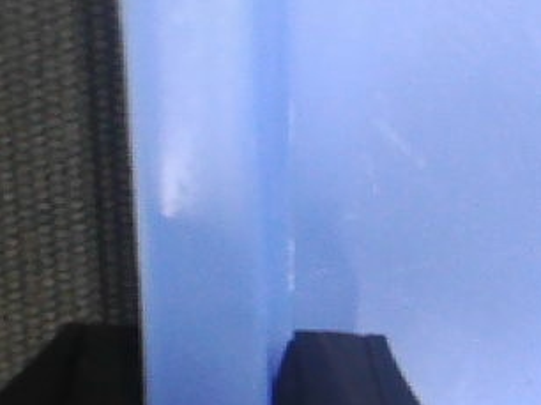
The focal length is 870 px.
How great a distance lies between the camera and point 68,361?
3.94 inches

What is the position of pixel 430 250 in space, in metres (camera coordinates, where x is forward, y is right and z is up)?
(0.136, 0.024, -0.007)

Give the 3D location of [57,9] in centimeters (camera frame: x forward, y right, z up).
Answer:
(12.5, -3.1, 2.8)

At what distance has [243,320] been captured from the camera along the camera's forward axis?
0.10m

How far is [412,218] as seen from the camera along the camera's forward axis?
13.5cm

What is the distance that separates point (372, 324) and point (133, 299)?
37 mm

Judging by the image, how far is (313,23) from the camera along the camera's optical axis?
12.8 centimetres

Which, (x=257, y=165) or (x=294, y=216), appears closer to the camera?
(x=257, y=165)

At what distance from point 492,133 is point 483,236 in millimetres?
16

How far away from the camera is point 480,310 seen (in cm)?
13.7

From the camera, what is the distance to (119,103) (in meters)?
0.13

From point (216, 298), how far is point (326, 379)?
16 mm

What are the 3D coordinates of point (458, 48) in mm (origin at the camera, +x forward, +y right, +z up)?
(130, 27, 22)

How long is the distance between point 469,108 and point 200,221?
52mm

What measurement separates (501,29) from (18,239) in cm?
7.8

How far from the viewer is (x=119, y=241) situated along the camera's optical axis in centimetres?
13.1

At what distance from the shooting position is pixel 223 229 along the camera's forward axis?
10.0 cm

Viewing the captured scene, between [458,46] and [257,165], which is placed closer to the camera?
[257,165]

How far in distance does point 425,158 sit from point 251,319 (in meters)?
0.05

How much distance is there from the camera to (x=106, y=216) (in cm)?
13.0

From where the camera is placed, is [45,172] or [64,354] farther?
[45,172]
